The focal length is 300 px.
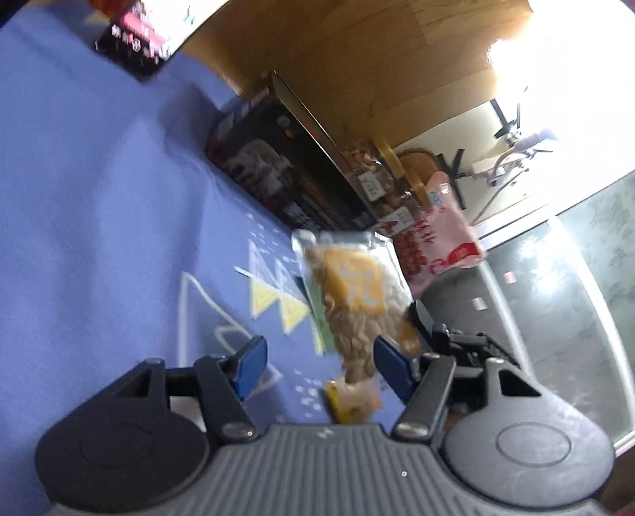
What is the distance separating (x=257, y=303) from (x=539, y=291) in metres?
0.794

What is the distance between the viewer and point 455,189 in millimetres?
670

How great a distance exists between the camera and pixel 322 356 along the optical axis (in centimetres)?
26.9

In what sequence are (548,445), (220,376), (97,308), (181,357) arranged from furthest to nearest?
(181,357) > (97,308) > (220,376) > (548,445)

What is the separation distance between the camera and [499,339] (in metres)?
0.687

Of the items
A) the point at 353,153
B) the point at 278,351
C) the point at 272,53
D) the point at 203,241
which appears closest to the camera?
the point at 203,241

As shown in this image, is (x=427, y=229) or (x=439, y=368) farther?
(x=427, y=229)

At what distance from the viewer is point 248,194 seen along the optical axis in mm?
280

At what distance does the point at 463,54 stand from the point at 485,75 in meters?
0.075

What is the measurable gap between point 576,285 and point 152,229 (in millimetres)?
939

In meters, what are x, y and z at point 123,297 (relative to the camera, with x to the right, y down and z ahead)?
(-0.098, 0.012, 0.119)

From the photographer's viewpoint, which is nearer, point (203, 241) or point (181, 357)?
point (181, 357)

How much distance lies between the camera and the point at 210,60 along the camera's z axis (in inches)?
12.63

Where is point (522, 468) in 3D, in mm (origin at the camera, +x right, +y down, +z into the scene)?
(41, 41, 40)

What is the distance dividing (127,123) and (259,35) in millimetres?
290

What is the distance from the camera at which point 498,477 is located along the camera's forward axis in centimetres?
4.1

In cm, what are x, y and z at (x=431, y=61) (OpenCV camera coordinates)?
(18.2, -35.9, 38.2)

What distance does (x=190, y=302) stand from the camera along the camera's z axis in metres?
0.157

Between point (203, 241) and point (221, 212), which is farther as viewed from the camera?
point (221, 212)

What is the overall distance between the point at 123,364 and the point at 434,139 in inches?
24.79

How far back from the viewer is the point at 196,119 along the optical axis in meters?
0.244

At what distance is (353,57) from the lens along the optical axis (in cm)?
37.3

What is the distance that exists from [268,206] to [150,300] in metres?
0.191
